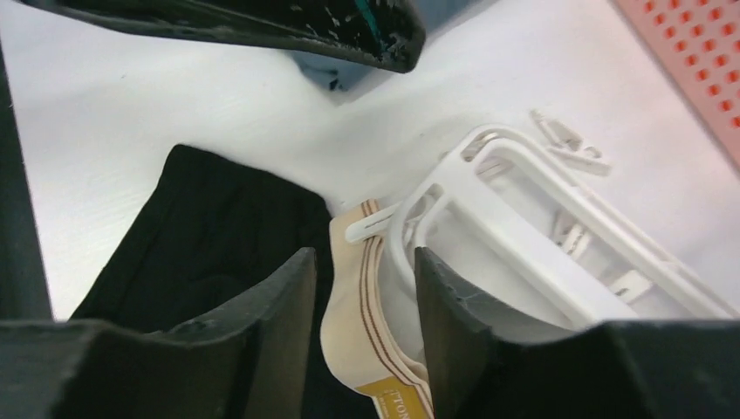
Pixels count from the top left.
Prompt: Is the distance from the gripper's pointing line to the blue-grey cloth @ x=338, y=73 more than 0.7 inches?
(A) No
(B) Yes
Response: B

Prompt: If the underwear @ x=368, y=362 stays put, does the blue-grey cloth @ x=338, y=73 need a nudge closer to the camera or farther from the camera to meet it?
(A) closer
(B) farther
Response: A

